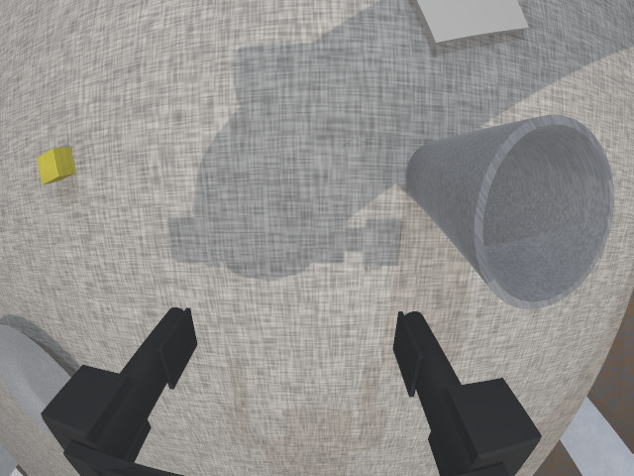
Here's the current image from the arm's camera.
Query: Between the block near (55, 165) and the cup near (524, 204), what's closest to the camera?
Result: The cup.
Query: How far back from the lens is pixel (173, 305)? (in millimeters)
Result: 218 mm.
Query: Tell me the distance between the camera and pixel (56, 464). (in millimeters)
Result: 349 mm.
Query: how far the block near (55, 165) from the cup near (524, 204)
(in millimeters)
Result: 295 mm.
Query: Which is nearest the camera out of the plate near (29, 373) and pixel (532, 193)?
Result: Pixel (532, 193).
